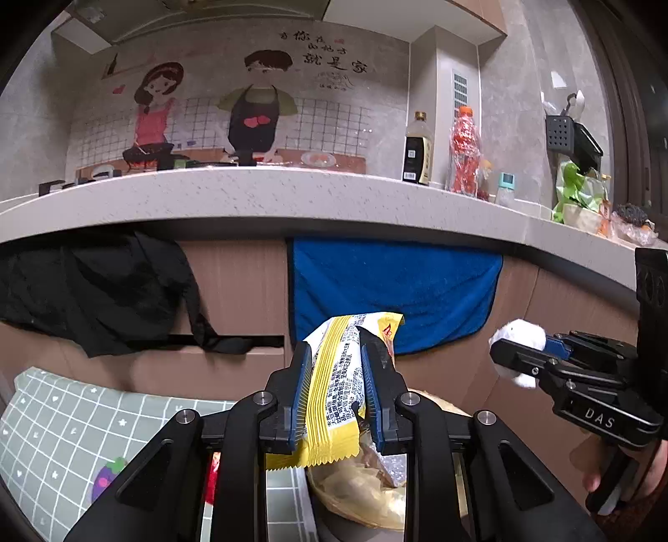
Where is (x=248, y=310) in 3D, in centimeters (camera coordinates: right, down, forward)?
(-11.0, 3.7, 31.4)

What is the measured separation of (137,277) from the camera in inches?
9.74

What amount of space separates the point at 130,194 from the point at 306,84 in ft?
2.488

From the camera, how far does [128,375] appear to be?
0.300 meters

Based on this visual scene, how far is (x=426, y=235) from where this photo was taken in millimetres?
337

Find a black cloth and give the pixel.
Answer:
[96,288]

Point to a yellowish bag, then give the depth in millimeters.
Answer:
(359, 496), 225 millimeters

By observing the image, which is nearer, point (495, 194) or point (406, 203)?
point (406, 203)

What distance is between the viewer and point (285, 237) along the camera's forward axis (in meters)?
0.294

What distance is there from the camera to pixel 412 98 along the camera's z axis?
0.742m

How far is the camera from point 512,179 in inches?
20.74

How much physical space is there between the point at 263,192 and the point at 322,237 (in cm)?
8.9

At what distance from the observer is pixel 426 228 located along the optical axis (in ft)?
1.079

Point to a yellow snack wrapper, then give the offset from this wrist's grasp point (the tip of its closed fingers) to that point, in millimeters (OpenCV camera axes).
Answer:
[334,400], offset (0, 10, -42)

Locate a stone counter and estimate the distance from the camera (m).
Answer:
(292, 200), 0.260 m

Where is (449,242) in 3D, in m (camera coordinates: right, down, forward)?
(0.167, -0.058, 0.346)

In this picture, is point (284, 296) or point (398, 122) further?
point (398, 122)

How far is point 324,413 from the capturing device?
85 mm

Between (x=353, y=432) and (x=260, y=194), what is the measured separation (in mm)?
238

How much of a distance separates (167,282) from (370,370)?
0.852 ft
